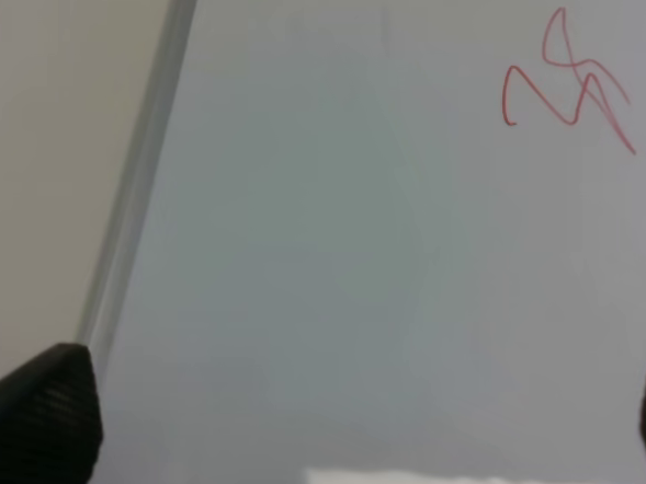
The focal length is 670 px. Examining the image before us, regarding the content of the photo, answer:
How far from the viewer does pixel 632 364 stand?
0.375 metres

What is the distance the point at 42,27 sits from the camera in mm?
538

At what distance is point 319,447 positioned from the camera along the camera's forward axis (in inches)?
13.64

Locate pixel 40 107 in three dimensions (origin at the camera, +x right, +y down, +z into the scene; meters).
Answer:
(-0.208, -0.099, 0.491)

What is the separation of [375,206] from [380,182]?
0.020 m

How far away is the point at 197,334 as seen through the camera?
1.271ft

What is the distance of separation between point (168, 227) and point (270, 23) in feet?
0.661

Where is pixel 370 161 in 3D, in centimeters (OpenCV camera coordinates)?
(3.2, -5.5, 45.6)

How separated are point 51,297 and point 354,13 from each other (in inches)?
12.43

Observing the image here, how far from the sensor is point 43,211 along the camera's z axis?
44.1 centimetres

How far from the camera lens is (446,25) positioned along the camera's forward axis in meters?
0.527

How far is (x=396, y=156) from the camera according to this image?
458mm

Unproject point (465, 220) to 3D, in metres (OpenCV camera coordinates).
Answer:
(0.091, -0.014, 0.429)

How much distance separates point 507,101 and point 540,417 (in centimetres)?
23.1

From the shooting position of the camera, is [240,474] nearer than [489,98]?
Yes

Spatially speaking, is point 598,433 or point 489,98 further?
point 489,98

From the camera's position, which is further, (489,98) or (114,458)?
(489,98)

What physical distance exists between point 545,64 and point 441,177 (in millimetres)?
136

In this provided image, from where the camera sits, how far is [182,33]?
1.750 ft

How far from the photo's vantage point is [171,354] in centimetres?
38.0

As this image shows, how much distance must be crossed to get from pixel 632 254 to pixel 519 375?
0.114 meters
